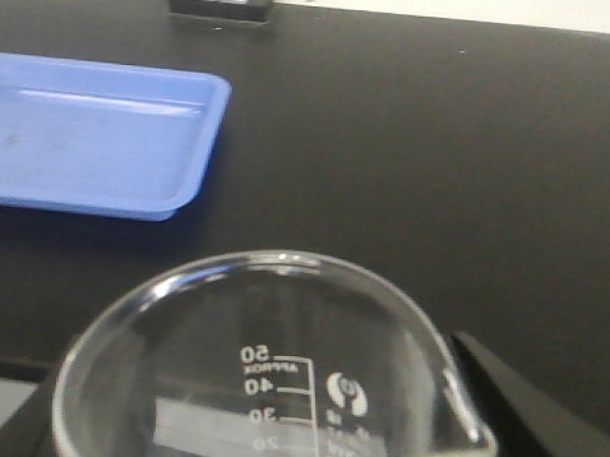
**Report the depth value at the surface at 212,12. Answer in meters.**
roughly 0.924 m

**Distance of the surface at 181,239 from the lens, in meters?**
roughly 0.532 m

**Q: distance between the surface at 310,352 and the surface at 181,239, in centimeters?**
roughly 42.5 cm

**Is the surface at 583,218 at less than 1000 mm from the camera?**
yes

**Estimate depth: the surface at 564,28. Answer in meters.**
roughly 0.985 m

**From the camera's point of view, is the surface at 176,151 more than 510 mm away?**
yes

